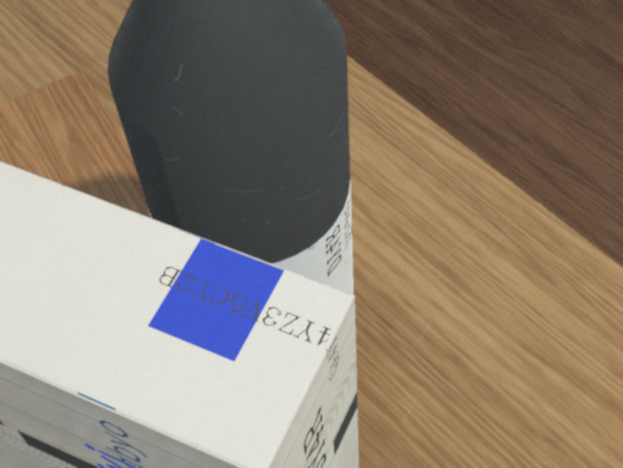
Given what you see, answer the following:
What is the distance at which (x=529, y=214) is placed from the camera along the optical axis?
61.8 cm

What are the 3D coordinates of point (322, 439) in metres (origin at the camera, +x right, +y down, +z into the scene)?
(0.003, 0.056, 0.286)

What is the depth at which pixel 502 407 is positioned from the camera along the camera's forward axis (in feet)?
1.811

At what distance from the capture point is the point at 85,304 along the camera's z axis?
263mm

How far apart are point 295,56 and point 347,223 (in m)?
0.116

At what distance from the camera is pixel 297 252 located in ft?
1.389

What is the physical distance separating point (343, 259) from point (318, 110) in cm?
11.6

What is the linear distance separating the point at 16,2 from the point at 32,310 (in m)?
0.524

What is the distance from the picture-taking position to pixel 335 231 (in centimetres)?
43.7

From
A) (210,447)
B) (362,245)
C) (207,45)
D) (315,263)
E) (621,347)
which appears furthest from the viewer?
(362,245)

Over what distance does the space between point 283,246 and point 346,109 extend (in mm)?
61

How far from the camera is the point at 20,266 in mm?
270

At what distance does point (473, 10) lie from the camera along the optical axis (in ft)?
5.306

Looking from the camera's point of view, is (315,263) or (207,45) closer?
(207,45)

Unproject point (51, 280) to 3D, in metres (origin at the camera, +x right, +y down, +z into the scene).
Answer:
(-0.067, 0.012, 0.268)

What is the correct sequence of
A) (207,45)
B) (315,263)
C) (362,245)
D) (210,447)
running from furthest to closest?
(362,245)
(315,263)
(207,45)
(210,447)

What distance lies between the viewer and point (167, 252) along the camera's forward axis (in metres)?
0.271

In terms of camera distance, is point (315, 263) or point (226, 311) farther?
point (315, 263)

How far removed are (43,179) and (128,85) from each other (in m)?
0.087

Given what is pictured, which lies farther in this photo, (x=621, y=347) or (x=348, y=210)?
(x=621, y=347)

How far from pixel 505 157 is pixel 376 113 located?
83.0 centimetres

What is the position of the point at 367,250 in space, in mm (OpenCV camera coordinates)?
(33, 9, 609)

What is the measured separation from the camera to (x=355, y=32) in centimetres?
160.3
